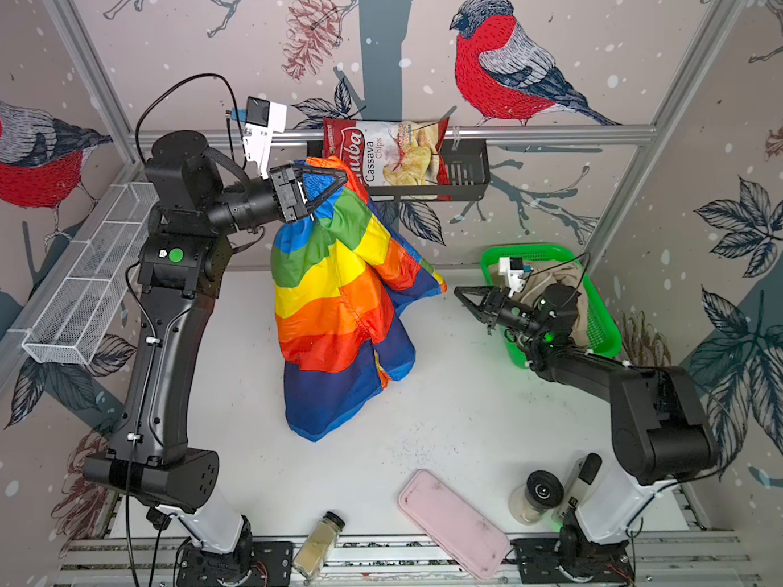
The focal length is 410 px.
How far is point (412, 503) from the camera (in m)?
0.789
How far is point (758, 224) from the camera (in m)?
0.713
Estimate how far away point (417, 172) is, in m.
0.908
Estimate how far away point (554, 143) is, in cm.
101.0
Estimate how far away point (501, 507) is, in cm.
81.1
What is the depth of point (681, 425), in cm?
50.2
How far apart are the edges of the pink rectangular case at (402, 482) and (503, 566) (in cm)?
21.6
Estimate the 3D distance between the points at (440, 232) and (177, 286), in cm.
91.2
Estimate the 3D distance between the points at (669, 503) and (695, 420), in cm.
45.9
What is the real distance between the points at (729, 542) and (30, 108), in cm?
148.9
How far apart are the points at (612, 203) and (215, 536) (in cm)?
117.7
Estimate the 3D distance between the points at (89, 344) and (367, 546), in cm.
61.0
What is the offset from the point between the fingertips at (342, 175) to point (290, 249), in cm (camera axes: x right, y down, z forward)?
-8.5, 8.9, 7.8
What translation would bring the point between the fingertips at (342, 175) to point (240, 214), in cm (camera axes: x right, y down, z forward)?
-12.0, 6.4, -5.6
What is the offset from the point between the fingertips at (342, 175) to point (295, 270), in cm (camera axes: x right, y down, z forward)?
-8.2, 12.0, 10.1
